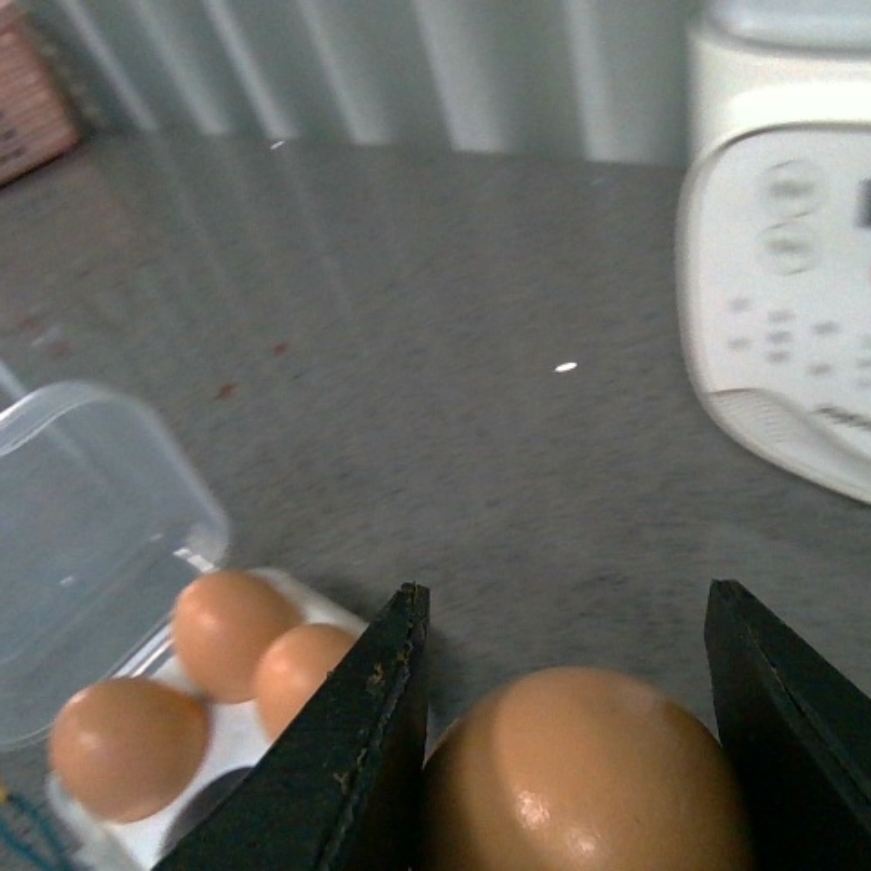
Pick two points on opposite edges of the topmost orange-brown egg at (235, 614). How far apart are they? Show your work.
Physical size ≈ 3.9 cm
Endpoints: (193, 679), (259, 579)
Size in the image = √((259 - 193)² + (679 - 579)²) = 120 px
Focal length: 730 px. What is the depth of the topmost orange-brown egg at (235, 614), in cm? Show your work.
Distance = focal length · physical size / size in the image = 730 · 3.9 / 120 = 23.7 cm
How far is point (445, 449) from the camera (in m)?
0.367
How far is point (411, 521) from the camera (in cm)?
33.8
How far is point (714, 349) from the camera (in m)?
0.264
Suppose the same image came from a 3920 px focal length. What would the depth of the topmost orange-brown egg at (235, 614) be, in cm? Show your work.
Distance = focal length · physical size / size in the image = 3920 · 3.9 / 120 = 127.4 cm
